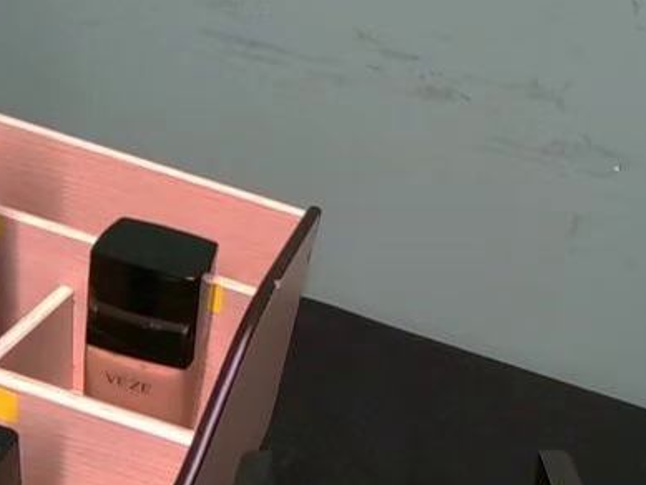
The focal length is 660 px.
Input: For this image, is the camera closer to the point at (88, 407) or not, when compared with the point at (321, 397)?
Output: Yes.
Input: Estimate how far the point at (424, 27) lies from the point at (371, 58) in the physical scene.
Output: 0.037 m.
Input: Hey, which is nearer the camera, the point at (414, 440) or the point at (140, 25)?
Output: The point at (414, 440).
Input: Estimate how far the point at (435, 88) lies from the point at (140, 25) in the physical scene.
Output: 0.192 m.
Input: Looking at this photo, what's the depth of the point at (424, 27)?
Output: 0.385 m.
Input: From where this photo was taken, how far away is the point at (435, 88)?
Output: 0.400 m.
Input: how far away is the point at (88, 407) from the point at (321, 397)
Output: 0.191 m.
Input: Need depth of the point at (371, 58) from the camera.
Output: 0.402 m.
